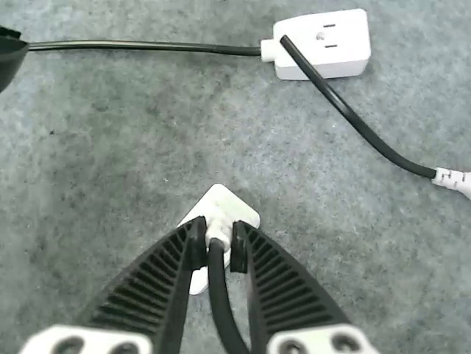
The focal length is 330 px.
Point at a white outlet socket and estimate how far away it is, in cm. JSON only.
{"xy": [324, 43], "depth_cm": 17.4}
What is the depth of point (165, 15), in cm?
19.7
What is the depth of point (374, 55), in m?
0.200
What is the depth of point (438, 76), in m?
0.200
